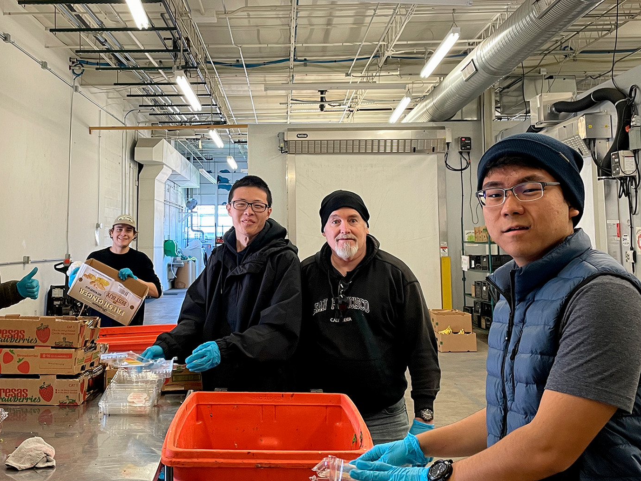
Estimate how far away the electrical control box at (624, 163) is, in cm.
472.7
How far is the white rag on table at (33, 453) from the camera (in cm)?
146.3
